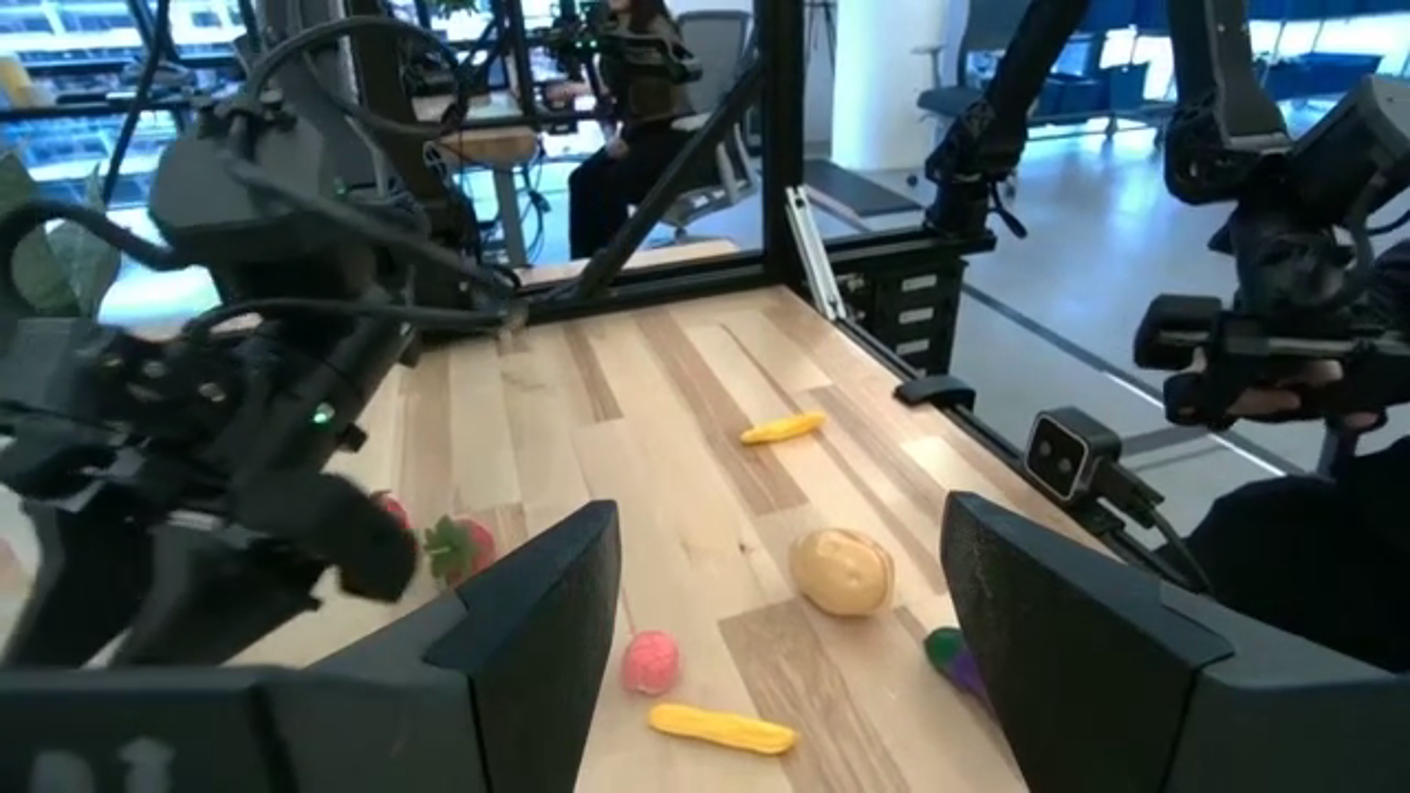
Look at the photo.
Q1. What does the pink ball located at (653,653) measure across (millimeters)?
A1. 26

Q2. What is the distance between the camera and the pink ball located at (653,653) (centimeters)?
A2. 33.8

